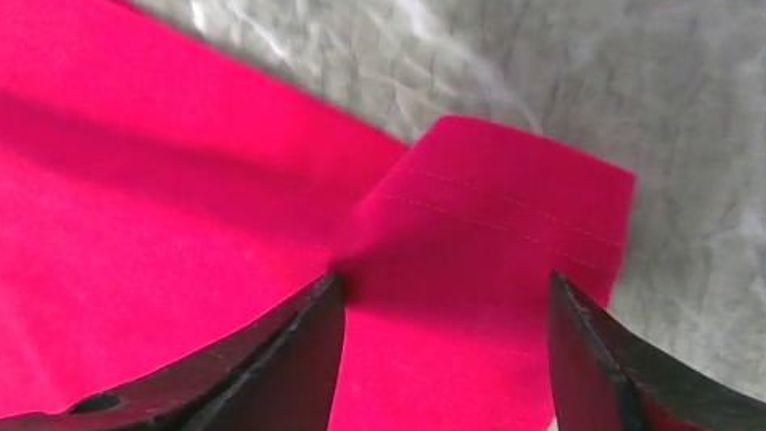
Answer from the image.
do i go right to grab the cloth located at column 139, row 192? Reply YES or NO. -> NO
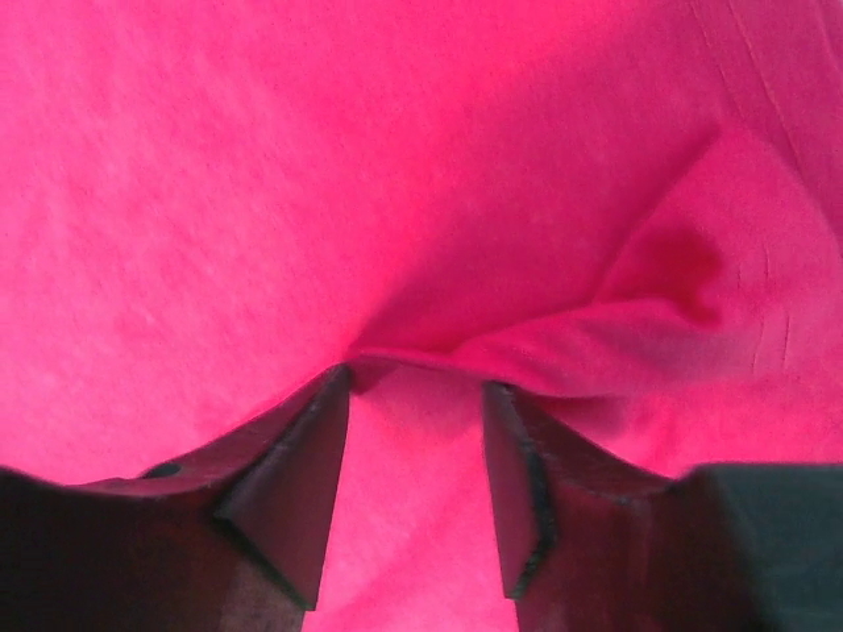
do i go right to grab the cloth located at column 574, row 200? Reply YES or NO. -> YES
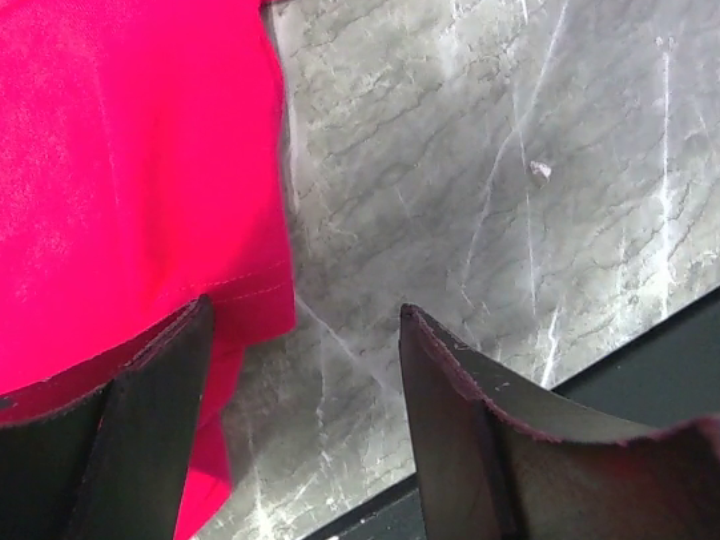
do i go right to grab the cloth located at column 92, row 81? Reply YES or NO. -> NO
